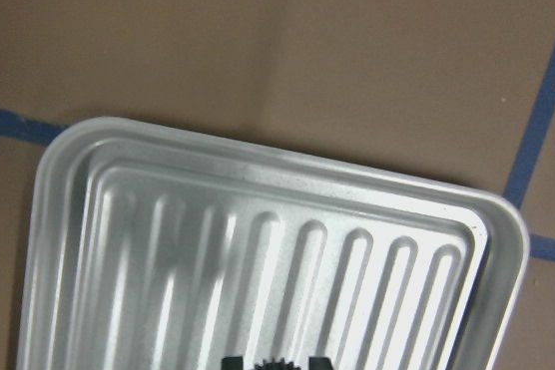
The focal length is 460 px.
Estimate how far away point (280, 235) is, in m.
0.189
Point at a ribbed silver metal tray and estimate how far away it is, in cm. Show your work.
Pixel: (187, 249)
Edges: (25, 284), (503, 331)
Apparent size = √((503 - 25)² + (331 - 284)²) = 480 px
Actual size ≈ 20.0 cm
Depth = focal length × actual size / apparent size = 460 × 20.0 / 480 = 19.2 cm
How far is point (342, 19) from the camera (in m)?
0.174
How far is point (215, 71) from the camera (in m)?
0.174
